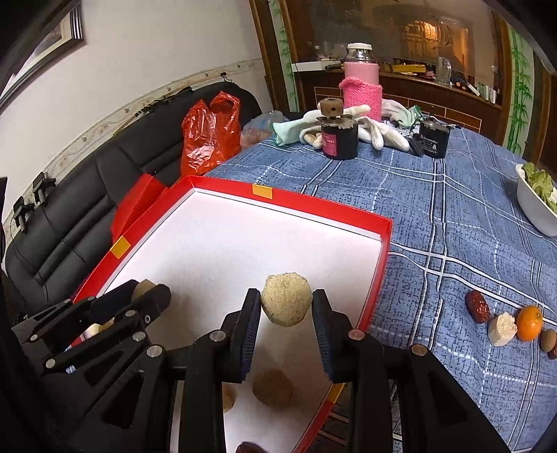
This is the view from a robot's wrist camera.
**If the beige round fruit @ x=287, y=296 stays put, does the red bag @ x=211, y=131 need a nudge closer to the camera or farther from the camera to meet it?
(A) closer (B) farther**
A

**Does the beige round fruit @ x=287, y=296 span less than 40 mm in width?
(A) Yes (B) No**
A

**Down or up in the picture: which way must the red bag @ x=211, y=131 go to end up at the beige round fruit @ x=287, y=296?
(A) down (B) up**
A

